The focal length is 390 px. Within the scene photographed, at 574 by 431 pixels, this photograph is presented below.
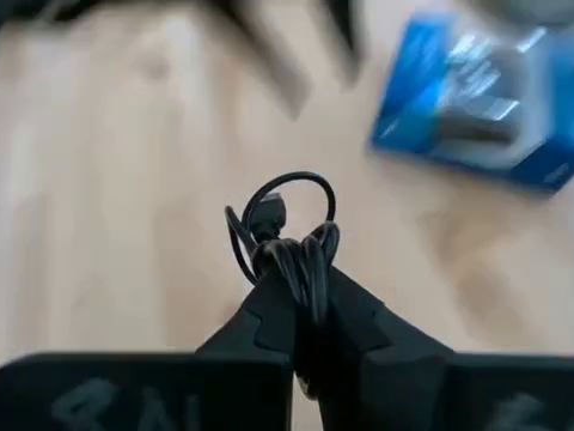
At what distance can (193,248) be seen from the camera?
35.0cm

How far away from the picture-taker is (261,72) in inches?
20.02

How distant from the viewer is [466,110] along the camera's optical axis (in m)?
0.381

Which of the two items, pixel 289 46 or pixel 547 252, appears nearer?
pixel 547 252

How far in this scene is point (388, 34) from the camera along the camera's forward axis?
568 mm

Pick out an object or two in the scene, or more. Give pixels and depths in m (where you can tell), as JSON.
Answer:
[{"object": "black USB-C cable", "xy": [286, 222]}, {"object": "coil", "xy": [299, 266], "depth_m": 0.100}]

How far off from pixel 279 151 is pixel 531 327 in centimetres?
27.7

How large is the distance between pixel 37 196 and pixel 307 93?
0.325m

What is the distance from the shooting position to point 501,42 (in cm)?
46.2

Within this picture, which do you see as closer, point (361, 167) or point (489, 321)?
point (489, 321)

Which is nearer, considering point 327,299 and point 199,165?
point 327,299

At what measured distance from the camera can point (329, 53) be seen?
0.537 meters

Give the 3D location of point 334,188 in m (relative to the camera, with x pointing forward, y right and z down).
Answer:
(0.398, 0.047, -0.027)

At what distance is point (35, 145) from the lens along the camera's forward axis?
42.0cm

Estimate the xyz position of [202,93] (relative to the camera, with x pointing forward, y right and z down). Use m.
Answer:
(0.480, -0.106, -0.151)

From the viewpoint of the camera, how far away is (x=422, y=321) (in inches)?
12.63

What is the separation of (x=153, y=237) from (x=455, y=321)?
26.8 cm

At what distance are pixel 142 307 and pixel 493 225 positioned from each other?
0.325m
